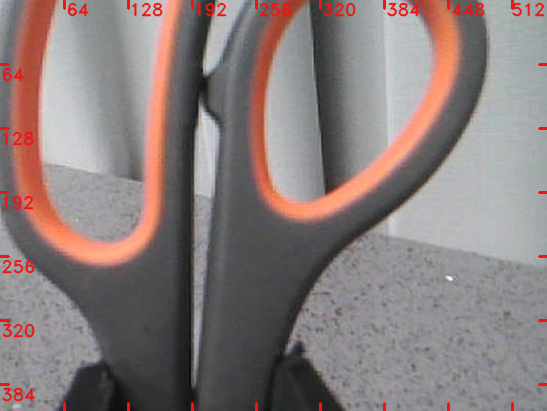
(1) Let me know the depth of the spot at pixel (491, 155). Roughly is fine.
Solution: 37 cm
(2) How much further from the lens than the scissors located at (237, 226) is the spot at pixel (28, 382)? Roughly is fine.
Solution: 19 cm
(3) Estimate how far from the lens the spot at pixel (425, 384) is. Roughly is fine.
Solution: 30 cm
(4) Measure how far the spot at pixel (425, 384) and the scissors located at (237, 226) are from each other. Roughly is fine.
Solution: 21 cm
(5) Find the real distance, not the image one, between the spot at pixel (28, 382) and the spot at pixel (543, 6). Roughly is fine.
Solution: 28 cm
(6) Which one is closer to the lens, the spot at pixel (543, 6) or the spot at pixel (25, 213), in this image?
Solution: the spot at pixel (25, 213)
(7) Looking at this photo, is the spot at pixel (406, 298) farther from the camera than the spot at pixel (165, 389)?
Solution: yes
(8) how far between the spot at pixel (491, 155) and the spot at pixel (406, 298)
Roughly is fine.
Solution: 8 cm
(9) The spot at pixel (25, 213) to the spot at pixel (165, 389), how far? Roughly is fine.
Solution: 3 cm
